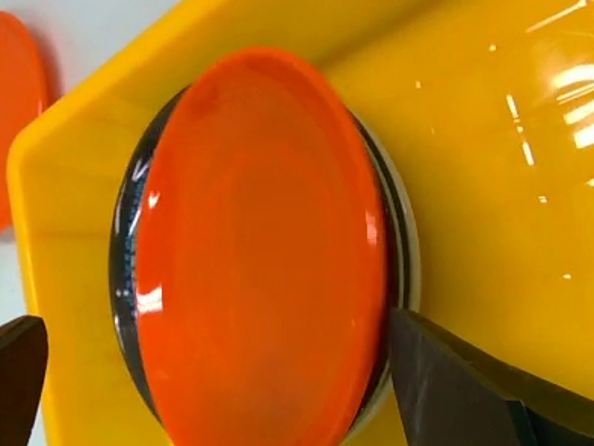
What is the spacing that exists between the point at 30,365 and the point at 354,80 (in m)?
0.160

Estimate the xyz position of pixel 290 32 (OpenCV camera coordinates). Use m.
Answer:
(-0.003, -0.069, 0.222)

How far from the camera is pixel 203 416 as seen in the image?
0.212 metres

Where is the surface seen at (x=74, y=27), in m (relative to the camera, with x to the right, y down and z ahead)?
(-0.135, -0.118, 0.354)

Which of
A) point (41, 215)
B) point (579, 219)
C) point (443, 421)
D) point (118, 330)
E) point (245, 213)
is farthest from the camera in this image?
point (41, 215)

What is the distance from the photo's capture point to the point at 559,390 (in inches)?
3.74

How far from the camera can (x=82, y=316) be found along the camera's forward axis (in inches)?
10.82

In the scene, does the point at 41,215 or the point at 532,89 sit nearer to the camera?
the point at 532,89

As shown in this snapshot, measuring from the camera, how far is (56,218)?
280 mm

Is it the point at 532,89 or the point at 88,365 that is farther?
the point at 88,365

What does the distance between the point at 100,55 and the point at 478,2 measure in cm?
21.7

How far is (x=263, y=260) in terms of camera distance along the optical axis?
8.33 inches

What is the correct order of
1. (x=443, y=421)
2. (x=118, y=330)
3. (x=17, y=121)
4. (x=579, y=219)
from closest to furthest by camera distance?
1. (x=443, y=421)
2. (x=579, y=219)
3. (x=118, y=330)
4. (x=17, y=121)

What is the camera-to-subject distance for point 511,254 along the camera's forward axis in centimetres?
20.0

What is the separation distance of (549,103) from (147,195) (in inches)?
5.69

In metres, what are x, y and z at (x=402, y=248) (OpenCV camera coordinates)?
(0.030, 0.008, 0.178)

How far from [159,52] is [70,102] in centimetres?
5.6

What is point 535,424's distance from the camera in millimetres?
81

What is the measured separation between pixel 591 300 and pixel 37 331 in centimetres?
15.7

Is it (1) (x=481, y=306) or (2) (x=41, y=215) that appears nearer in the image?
(1) (x=481, y=306)

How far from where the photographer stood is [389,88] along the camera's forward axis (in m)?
0.228

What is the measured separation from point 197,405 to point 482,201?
12.3 centimetres

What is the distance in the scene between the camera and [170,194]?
9.03 inches
